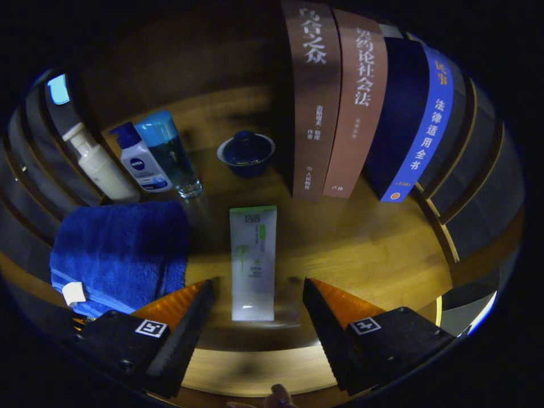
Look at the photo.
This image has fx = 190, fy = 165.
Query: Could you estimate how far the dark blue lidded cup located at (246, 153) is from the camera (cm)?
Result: 21.8 cm
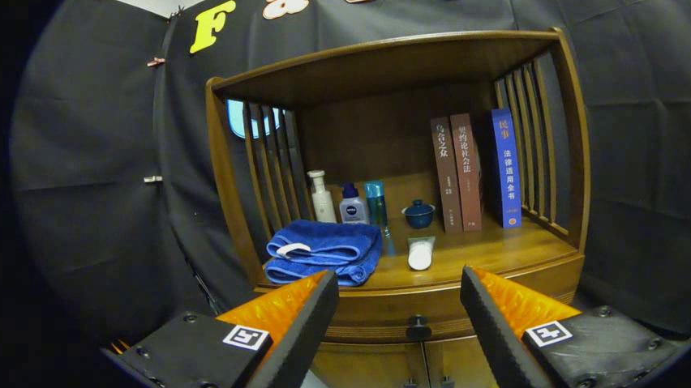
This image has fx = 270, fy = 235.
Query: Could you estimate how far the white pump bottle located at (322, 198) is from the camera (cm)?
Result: 59.4 cm
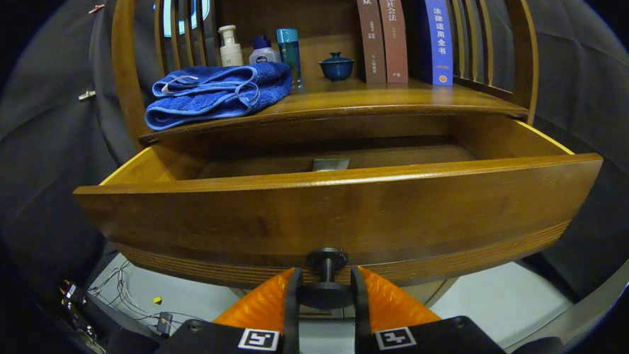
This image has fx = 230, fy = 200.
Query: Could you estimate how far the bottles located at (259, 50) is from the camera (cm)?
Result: 39.4 cm
